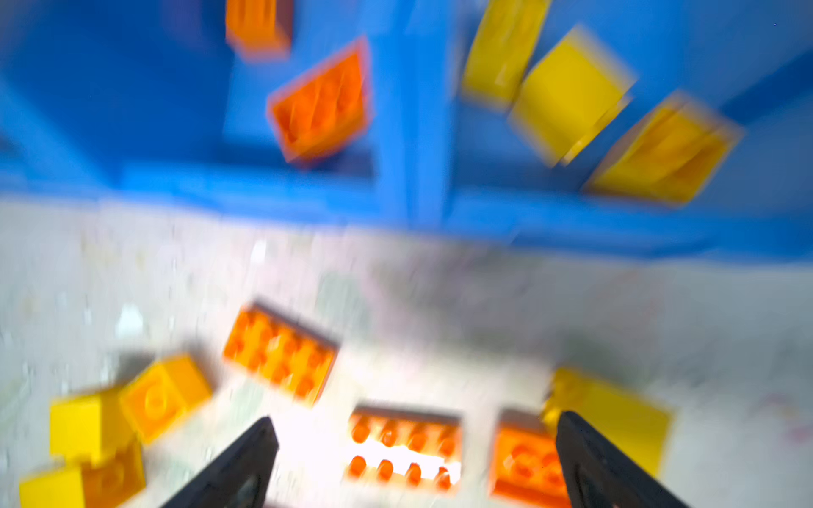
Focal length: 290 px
To center the yellow brick seen at [504, 45] on the tool axis, the gripper moves 5.0 centimeters to the right and 11.7 centimeters up.
To center the orange brick seen at [320, 108] on the tool axis, the gripper moves 5.2 centimeters to the left and 8.8 centimeters up.
To center the yellow lego seen at [571, 98] on the tool axis, the gripper moves 8.0 centimeters to the right and 9.3 centimeters up.
